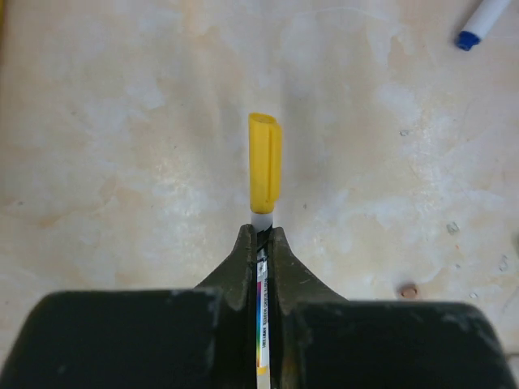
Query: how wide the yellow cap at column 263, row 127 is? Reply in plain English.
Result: Looks like 0.5 inches.
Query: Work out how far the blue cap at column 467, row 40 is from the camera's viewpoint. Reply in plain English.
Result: Close to 5.6 inches.
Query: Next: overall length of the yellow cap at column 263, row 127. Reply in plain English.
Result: That's around 1.6 inches.
